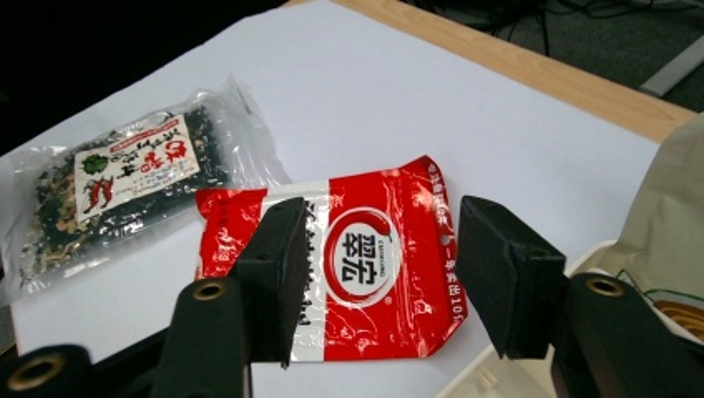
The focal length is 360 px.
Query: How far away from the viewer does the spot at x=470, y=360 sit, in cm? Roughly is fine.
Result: approx. 23 cm
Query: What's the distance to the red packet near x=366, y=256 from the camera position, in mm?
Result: approx. 284 mm
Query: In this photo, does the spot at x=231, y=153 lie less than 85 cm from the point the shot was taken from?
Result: yes
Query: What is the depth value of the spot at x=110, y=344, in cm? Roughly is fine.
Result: approx. 29 cm
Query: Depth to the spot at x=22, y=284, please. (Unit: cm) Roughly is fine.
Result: approx. 32 cm
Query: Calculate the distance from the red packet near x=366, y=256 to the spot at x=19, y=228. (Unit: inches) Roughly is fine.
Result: approx. 14 in
